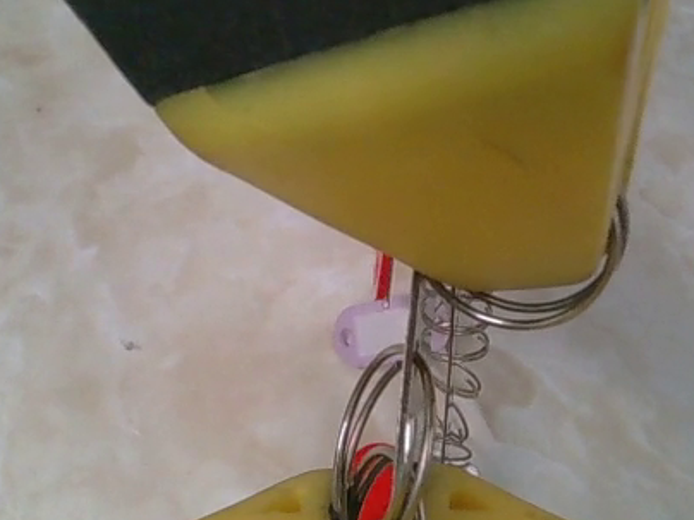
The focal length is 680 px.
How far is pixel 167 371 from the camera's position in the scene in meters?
0.240

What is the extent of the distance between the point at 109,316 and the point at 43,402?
0.036 m

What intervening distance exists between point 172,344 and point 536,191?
0.213m

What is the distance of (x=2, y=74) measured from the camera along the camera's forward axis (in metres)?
0.314

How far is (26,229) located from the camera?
0.270m

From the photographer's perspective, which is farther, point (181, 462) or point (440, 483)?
point (181, 462)

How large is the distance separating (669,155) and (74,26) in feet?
0.955

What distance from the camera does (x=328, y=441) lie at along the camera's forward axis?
22.9 cm

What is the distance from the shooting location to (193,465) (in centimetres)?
22.3

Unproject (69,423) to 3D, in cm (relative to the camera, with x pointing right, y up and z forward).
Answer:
(-9.2, -5.4, 22.9)

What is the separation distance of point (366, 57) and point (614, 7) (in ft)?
0.048

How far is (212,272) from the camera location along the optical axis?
0.262 metres

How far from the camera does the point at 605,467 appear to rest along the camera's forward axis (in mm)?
227

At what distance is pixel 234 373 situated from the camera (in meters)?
0.241

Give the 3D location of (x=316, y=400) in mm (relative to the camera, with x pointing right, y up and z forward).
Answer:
(-10, -49, 236)

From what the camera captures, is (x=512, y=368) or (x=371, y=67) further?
(x=512, y=368)

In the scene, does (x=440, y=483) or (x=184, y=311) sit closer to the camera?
(x=440, y=483)

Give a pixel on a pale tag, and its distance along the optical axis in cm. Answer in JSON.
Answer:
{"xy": [363, 333], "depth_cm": 25.0}

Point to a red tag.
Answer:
(375,503)
